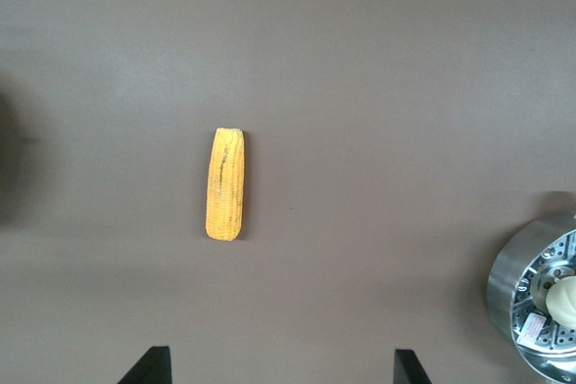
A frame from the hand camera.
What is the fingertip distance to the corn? Approximately 37.4 cm
